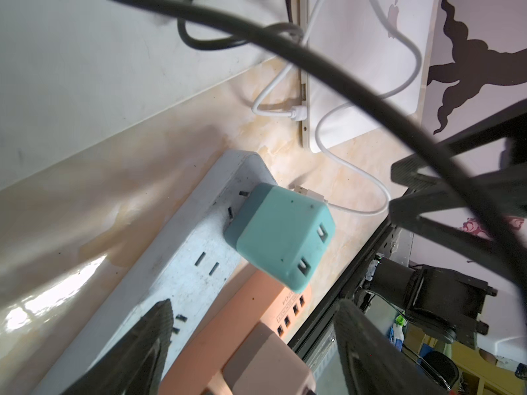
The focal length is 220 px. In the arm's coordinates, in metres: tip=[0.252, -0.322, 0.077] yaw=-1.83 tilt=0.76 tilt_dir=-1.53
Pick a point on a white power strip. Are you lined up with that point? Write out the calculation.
White power strip: pixel (187, 262)
Going straight down, the gripper lands at: (203, 272)
Offset right in the picture ≈ -0.009 m
Offset up in the picture ≈ 0.009 m
Picture right, in the arm's axes = (cos(yaw), sin(yaw)) = (cos(-1.83), sin(-1.83)) = (-0.256, -0.967)
Picture up, in the arm's axes = (-sin(yaw), cos(yaw)) = (0.967, -0.256)
Move = offset right × picture right + offset up × picture up = -0.009 × (-0.256, -0.967) + 0.009 × (0.967, -0.256) = (0.011, 0.006) m
New position = tip + move = (0.252, -0.322) + (0.011, 0.006) = (0.263, -0.316) m
Distance to move = √(0.011² + 0.006²) = 0.013 m
Lined up (within 0.02 m)? 0.013 < 0.02, so yes
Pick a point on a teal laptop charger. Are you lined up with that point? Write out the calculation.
Teal laptop charger: pixel (280, 231)
Going straight down, the gripper lands at: (203, 272)
Offset right in the picture ≈ 0.025 m
Offset up in the picture ≈ 0.026 m
Picture right, in the arm's axes = (cos(yaw), sin(yaw)) = (cos(-1.83), sin(-1.83)) = (-0.256, -0.967)
Picture up, in the arm's axes = (-sin(yaw), cos(yaw)) = (0.967, -0.256)
Move = offset right × picture right + offset up × picture up = 0.025 × (-0.256, -0.967) + 0.026 × (0.967, -0.256) = (0.019, -0.031) m
New position = tip + move = (0.252, -0.322) + (0.019, -0.031) = (0.271, -0.353) m
Distance to move = √(0.019² + (-0.031)²) = 0.036 m
Lined up (within 0.02 m)? 0.036 ≥ 0.02, so no
